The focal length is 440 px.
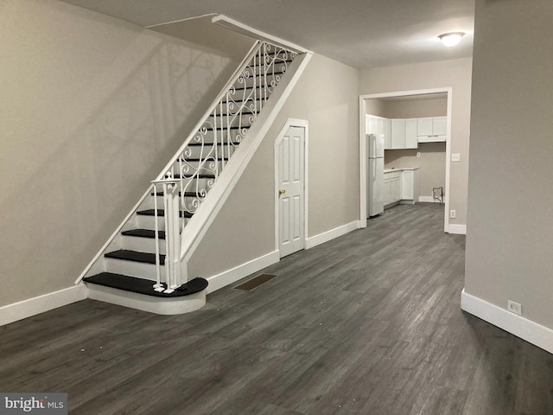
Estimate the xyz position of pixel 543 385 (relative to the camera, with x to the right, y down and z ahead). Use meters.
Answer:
(1.58, 1.05, 2.59)

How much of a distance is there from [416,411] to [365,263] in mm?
3115

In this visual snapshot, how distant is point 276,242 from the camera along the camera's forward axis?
5.49 metres

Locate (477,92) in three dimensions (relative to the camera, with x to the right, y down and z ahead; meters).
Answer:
(1.62, -0.92, 3.54)

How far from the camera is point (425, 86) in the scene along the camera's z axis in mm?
6988

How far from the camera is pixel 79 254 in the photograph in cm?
414

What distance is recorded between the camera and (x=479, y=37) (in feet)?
11.4

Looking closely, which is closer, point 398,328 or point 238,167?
point 398,328

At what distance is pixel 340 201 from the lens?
281 inches

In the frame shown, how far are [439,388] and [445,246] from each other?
397cm

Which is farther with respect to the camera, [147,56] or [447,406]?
[147,56]

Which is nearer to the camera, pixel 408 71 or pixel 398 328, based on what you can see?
pixel 398 328

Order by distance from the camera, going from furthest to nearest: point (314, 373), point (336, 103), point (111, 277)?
point (336, 103) → point (111, 277) → point (314, 373)

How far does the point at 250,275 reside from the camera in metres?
4.96

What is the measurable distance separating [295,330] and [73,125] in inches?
106

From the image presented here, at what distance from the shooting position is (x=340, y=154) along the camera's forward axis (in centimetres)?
709

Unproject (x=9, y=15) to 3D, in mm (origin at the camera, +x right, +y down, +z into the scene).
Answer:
(-2117, -1522, 3467)

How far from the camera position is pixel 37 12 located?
3643 millimetres

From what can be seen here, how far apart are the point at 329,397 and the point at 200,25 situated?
461cm

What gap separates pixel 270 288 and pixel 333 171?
2.94 m

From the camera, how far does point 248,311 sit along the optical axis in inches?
152

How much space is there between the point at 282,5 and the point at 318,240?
11.5ft

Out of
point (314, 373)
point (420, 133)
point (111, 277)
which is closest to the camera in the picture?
point (314, 373)
